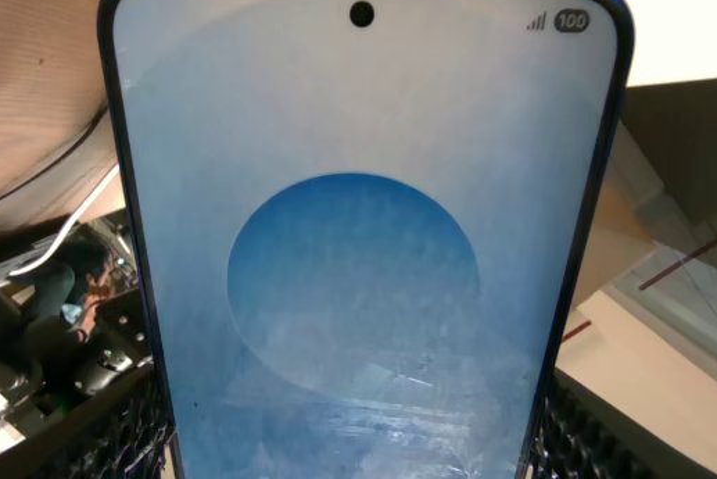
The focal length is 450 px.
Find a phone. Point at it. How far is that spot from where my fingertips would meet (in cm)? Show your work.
Where the fingertips would meet: at (349, 389), depth: about 9.5 cm
Phone: at (365, 122), depth: about 6.7 cm
Ahead = object depth - fingertip depth = 6.7 - 9.5 = -2.8 cm
Right of the fingertips: about 0.3 cm
Down from the fingertips: about -5.0 cm
Total distance = sqrt(ahead^2 + right^2 + down^2) = sqrt((-2.8)^2 + 0.3^2 + (-5.0)^2) = 5.7 cm
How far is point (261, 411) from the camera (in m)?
0.089
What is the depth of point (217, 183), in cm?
7.1
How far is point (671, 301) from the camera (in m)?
2.447
